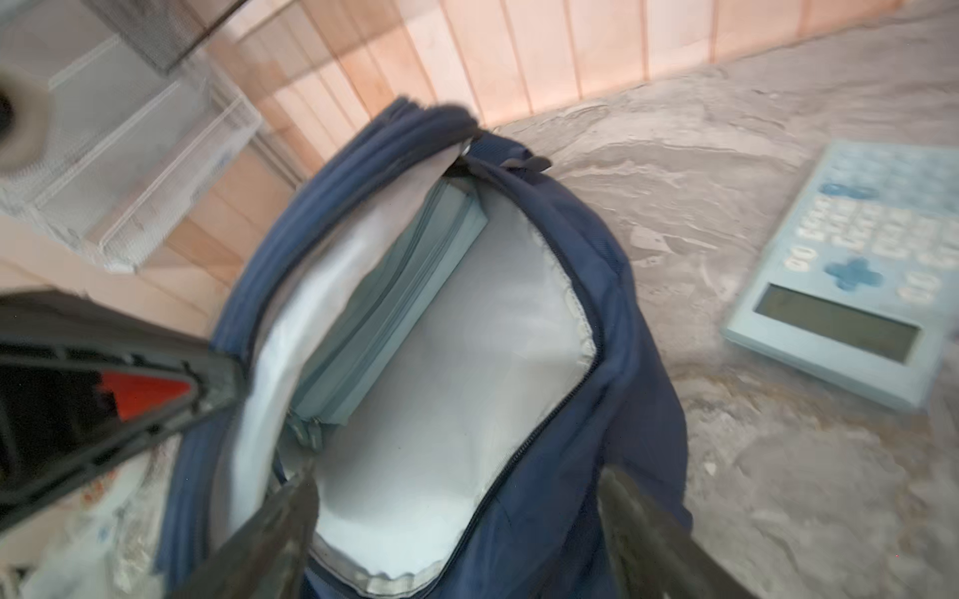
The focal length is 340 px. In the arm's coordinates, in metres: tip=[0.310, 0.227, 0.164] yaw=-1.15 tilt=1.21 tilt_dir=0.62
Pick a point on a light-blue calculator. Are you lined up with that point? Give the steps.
Light-blue calculator: pixel (855, 270)
Going straight down, the gripper lands at: (531, 520)
Gap right in the picture ≈ 0.187 m
Gap up in the picture ≈ 0.106 m
Picture right, in the arm's axes = (cos(yaw), sin(yaw)) = (cos(-1.15), sin(-1.15)) = (0.408, -0.913)
Picture up, in the arm's axes = (-sin(yaw), cos(yaw)) = (0.913, 0.408)
Move = gap right × picture right + gap up × picture up = 0.187 × (0.408, -0.913) + 0.106 × (0.913, 0.408) = (0.173, -0.127) m
Target = tip + move = (0.310, 0.227) + (0.173, -0.127) = (0.483, 0.100) m
Length of the move = √(0.173² + (-0.127)²) = 0.215 m
Lined up (within 0.02 m)? 0.215 ≥ 0.02, so no
